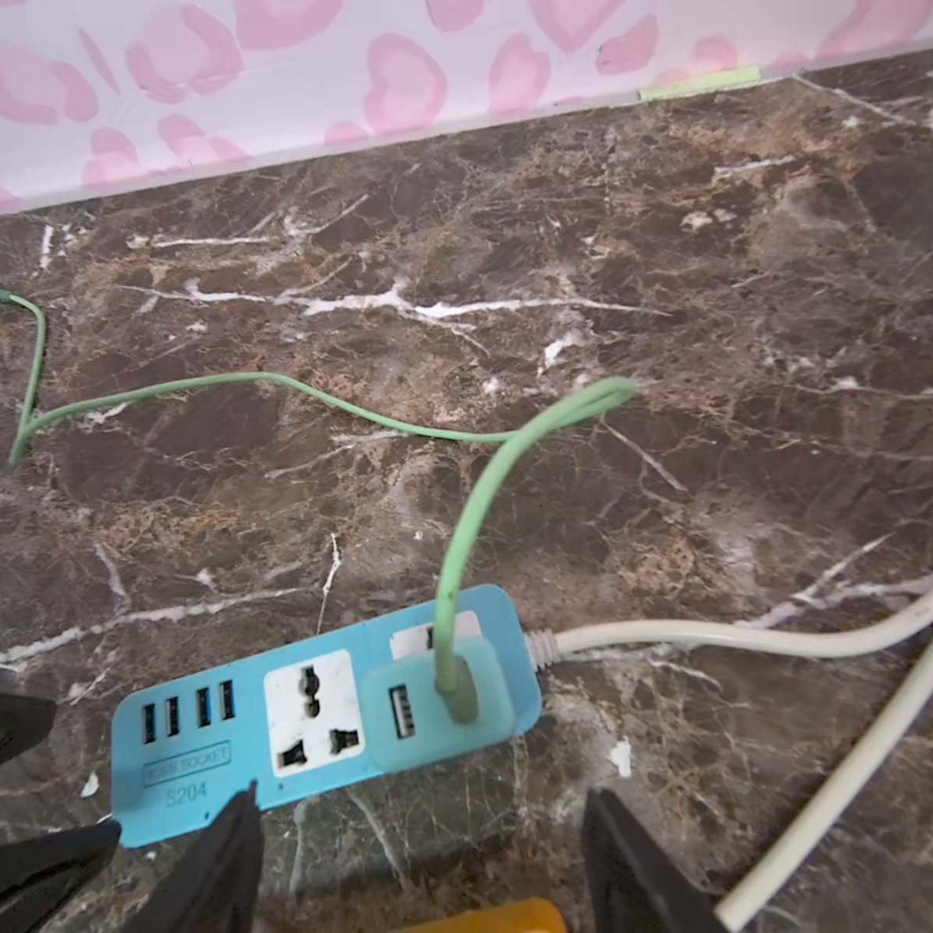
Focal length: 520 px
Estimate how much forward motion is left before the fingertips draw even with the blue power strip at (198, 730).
69 mm
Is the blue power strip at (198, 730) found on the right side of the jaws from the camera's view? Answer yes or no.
no
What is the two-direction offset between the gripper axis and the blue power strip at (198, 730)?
82 mm to the left, then 80 mm down
